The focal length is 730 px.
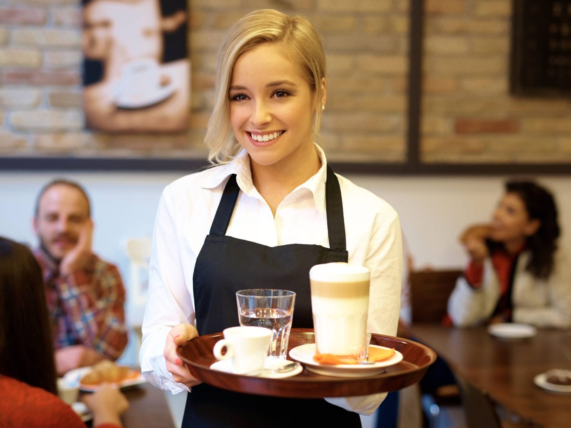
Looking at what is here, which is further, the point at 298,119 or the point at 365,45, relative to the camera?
the point at 365,45

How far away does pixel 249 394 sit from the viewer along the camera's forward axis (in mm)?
1380

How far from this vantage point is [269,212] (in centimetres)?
148

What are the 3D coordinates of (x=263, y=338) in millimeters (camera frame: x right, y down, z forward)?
(-34, 191, 1112)

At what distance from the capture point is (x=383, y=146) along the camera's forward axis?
12.6 ft

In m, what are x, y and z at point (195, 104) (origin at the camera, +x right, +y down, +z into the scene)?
(-0.45, -0.55, 3.66)

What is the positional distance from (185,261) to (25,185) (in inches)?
95.7

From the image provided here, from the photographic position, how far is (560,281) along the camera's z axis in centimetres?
353

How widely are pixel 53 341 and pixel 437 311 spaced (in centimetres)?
223

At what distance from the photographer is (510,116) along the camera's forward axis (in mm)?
3927

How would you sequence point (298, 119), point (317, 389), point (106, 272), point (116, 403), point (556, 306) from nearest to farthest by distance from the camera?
point (317, 389), point (298, 119), point (116, 403), point (106, 272), point (556, 306)

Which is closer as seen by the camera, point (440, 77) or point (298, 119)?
point (298, 119)

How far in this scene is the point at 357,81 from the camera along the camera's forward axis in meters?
3.78

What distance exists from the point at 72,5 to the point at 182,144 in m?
0.86

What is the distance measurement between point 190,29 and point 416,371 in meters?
2.88

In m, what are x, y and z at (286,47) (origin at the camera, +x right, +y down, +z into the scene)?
(0.00, -0.31, 1.38)

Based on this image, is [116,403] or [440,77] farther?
[440,77]

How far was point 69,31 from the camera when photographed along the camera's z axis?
3578 mm

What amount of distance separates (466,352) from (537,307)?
926 mm

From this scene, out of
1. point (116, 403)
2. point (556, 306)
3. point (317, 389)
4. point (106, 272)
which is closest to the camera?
point (317, 389)

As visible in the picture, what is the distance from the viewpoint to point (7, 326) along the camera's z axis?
168cm

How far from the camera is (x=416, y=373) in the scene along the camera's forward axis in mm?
1089

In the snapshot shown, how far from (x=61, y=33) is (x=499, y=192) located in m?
2.44
